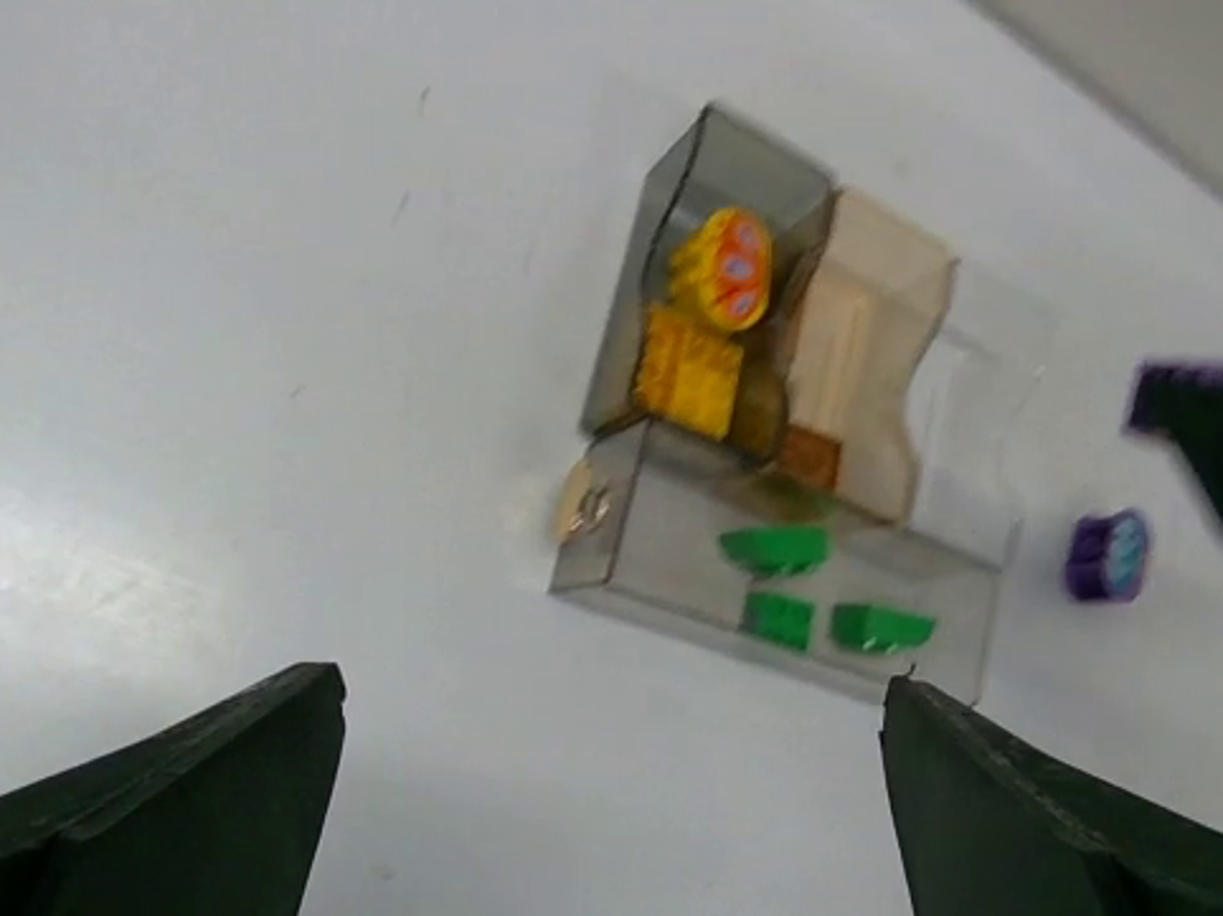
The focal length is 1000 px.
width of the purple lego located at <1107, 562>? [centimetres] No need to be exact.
5 cm.
